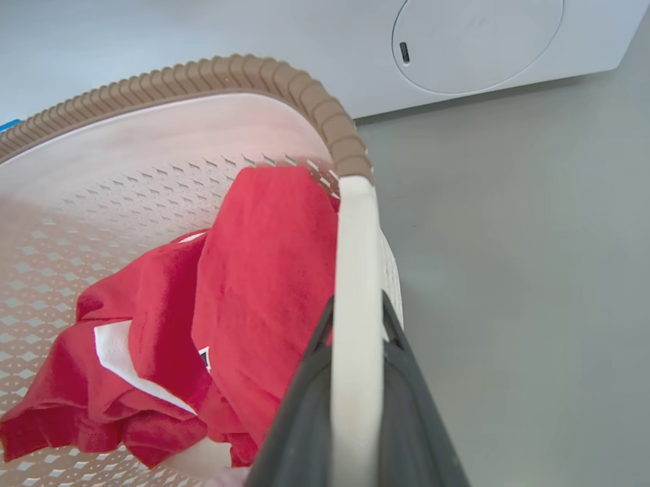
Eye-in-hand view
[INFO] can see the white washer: Yes.
